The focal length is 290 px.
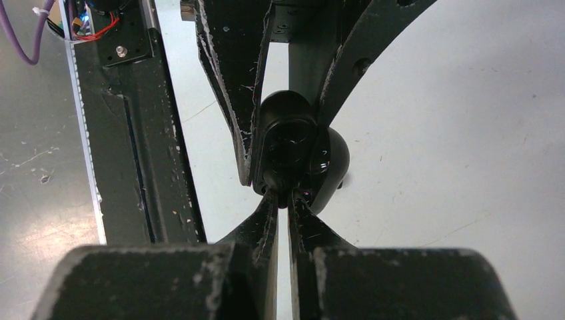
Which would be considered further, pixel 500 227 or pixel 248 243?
pixel 500 227

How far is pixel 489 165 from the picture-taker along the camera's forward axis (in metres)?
0.358

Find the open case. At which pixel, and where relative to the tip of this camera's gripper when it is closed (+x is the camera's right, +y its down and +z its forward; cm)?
(288, 141), offset (0.2, -2.6, -2.6)

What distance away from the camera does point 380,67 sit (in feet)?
1.237

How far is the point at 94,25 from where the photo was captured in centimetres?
39.3

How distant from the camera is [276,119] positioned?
0.381ft

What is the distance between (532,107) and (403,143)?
0.171 m

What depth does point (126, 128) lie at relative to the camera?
381 mm

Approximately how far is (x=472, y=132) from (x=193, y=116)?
36.4 cm

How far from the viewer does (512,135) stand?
1.182 feet

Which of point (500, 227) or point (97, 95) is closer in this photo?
point (500, 227)

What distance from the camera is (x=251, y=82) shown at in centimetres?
10.8

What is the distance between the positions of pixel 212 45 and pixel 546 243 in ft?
1.469

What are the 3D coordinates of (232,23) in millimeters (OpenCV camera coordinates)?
(-16, -41, 85)

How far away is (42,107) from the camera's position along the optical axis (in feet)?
1.285

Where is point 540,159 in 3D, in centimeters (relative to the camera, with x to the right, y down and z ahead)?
(32.1, -0.2, 35.6)

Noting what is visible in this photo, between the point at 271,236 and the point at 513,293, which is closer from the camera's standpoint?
the point at 271,236

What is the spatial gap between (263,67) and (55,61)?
44.2 centimetres
